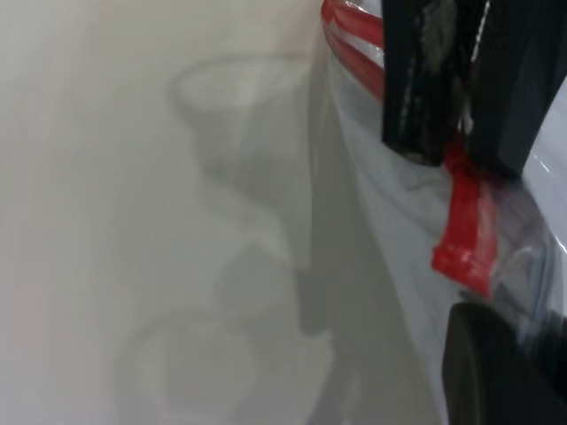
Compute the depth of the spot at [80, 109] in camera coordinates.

27.2 cm

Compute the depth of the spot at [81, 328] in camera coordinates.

21.8 cm

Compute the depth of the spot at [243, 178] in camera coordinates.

25.5 cm

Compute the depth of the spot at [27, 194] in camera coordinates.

24.8 cm

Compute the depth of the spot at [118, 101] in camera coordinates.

27.5 cm

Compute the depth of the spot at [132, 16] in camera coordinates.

30.4 cm

